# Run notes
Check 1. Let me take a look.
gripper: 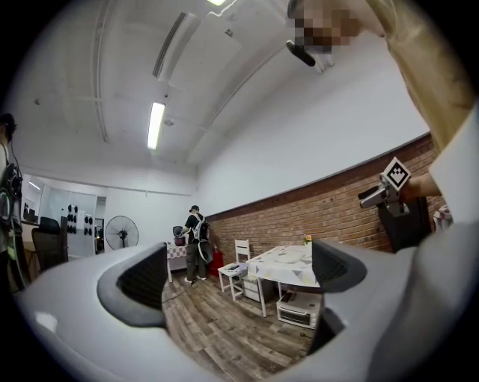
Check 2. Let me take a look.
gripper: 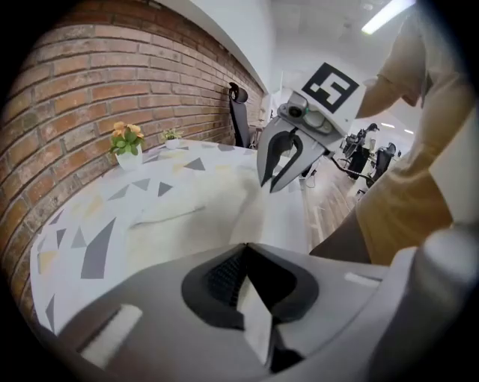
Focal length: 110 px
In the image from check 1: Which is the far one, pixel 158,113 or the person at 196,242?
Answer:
the person at 196,242
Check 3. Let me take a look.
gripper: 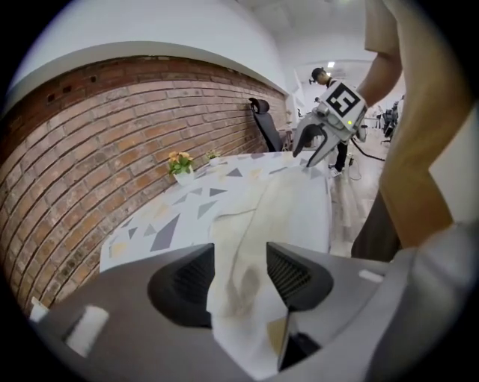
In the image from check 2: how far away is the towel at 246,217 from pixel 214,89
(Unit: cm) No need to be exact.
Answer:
95cm
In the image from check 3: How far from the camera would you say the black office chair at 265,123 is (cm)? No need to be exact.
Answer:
95cm
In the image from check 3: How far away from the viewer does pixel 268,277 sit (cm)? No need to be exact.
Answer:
12cm
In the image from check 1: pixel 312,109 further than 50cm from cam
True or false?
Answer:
true
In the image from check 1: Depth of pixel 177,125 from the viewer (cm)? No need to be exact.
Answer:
204cm
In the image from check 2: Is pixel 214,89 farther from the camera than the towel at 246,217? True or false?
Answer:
true
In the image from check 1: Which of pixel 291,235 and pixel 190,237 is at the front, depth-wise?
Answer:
pixel 291,235
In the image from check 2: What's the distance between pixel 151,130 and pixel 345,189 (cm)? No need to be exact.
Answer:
285cm
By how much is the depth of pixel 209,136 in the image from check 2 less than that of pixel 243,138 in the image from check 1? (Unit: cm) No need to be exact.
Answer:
107cm
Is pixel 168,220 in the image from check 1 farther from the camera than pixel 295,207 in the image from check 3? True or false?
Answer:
true
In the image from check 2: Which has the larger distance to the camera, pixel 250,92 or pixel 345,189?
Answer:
pixel 345,189
